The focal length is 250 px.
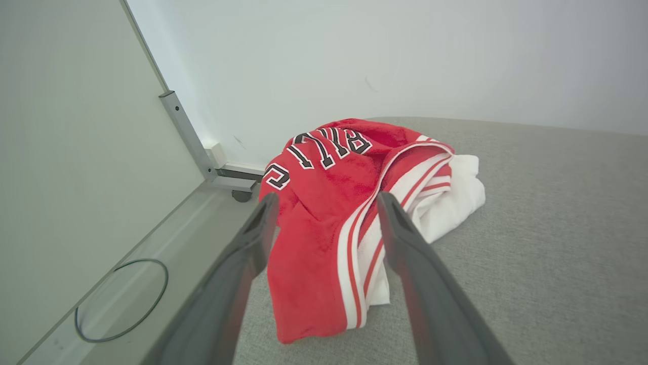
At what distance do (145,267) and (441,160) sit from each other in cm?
85.6

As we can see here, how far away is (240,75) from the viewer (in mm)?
677

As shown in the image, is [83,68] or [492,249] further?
[83,68]

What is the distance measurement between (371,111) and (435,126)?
0.226m

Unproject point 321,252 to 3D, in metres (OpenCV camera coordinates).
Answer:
(-0.003, 0.046, 0.193)

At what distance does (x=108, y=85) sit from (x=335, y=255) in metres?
0.718

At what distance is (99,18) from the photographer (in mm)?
523

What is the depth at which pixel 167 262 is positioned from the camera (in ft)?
2.492

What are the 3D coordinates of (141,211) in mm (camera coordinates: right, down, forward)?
(-515, 49, 668)

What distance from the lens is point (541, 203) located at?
0.231 metres

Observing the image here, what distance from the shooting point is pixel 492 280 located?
0.188 metres

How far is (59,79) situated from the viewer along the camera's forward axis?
47.5 cm

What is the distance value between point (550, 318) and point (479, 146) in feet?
0.749

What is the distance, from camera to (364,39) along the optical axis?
0.509 metres

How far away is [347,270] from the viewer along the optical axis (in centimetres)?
18.5

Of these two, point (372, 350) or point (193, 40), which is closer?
point (372, 350)

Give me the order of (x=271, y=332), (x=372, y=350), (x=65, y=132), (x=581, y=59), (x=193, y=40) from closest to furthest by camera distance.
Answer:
(x=372, y=350) < (x=271, y=332) < (x=581, y=59) < (x=65, y=132) < (x=193, y=40)

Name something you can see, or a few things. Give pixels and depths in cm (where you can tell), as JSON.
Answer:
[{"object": "black cable", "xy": [166, 279]}, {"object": "metal post", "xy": [185, 132], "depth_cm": 75.0}, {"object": "dark caster", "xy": [243, 195], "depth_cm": 89.3}]
